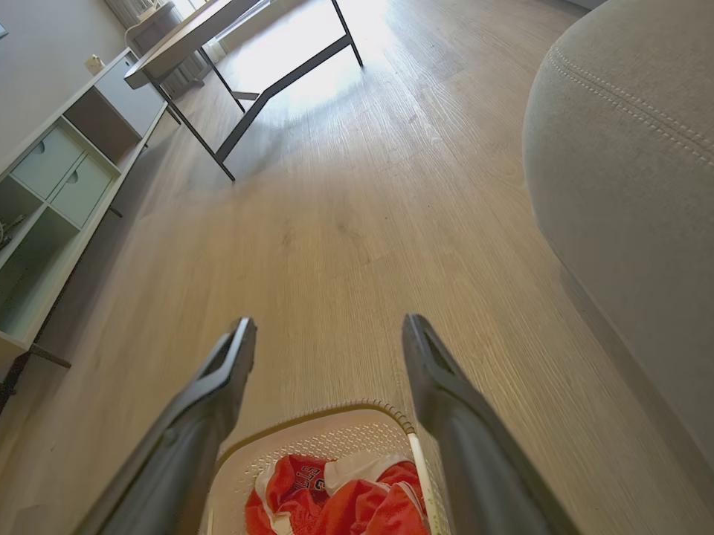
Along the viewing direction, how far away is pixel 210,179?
5.0 ft
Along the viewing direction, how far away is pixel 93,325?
4.0 ft
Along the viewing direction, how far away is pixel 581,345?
1.7 ft
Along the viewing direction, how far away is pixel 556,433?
1.5 ft
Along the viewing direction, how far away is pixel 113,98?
5.7 ft
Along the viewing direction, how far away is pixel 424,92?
3.7 ft
